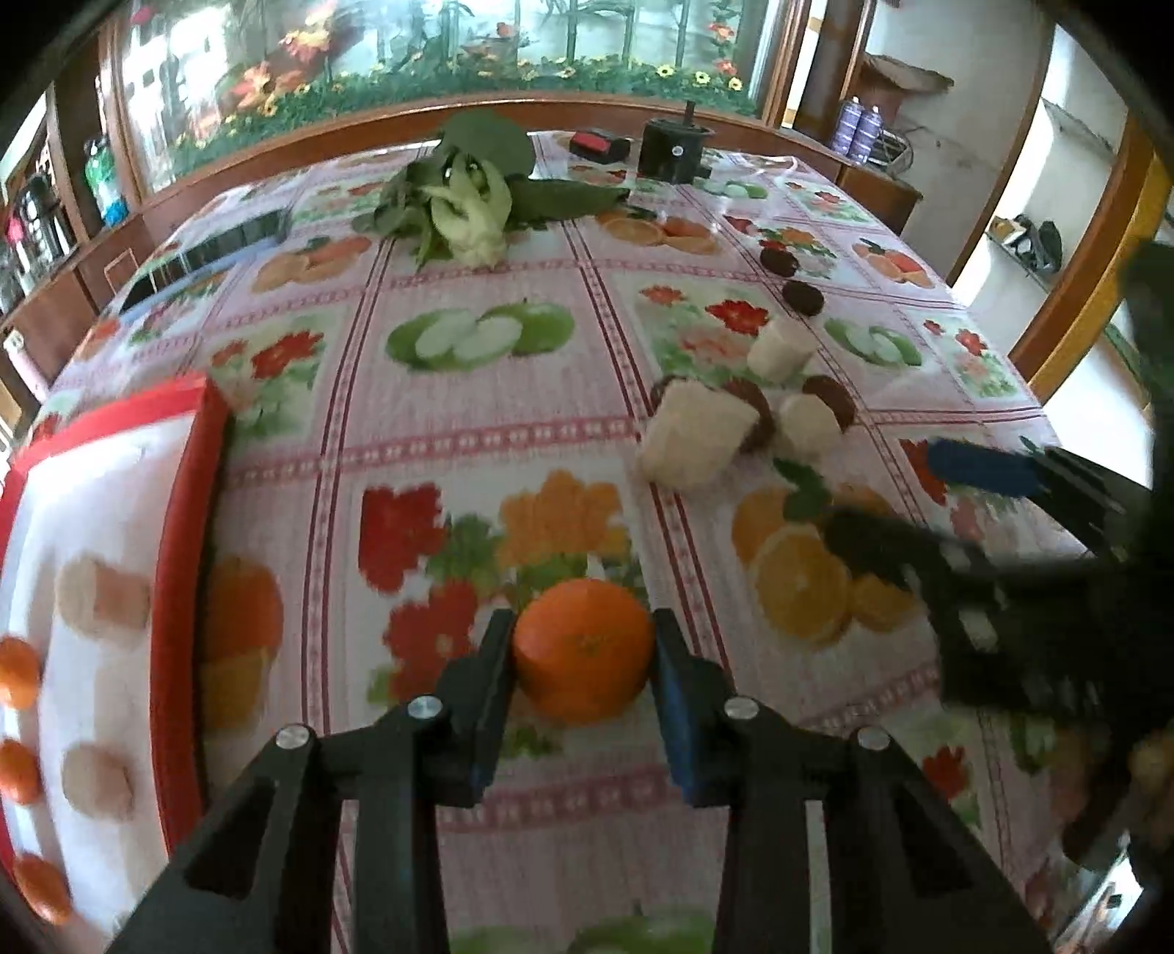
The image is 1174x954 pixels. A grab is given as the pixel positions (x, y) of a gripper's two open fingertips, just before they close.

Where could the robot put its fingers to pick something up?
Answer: [[730, 339], [819, 390]]

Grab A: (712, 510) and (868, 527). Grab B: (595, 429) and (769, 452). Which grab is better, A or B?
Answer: B

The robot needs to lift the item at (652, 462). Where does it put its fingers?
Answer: [[584, 423], [780, 509]]

